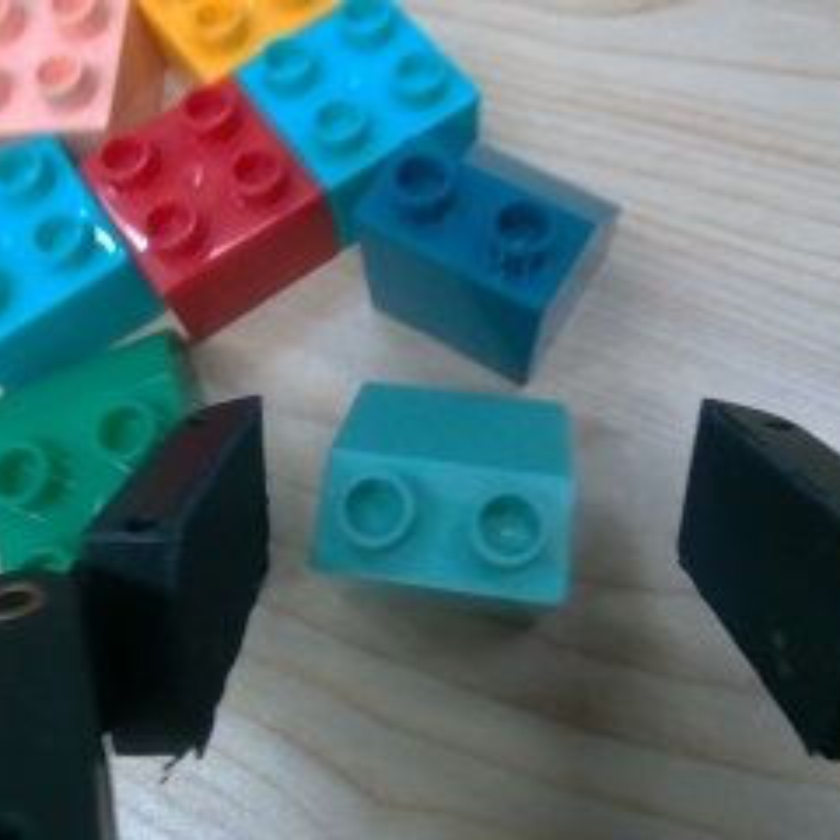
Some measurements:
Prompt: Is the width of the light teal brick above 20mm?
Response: Yes

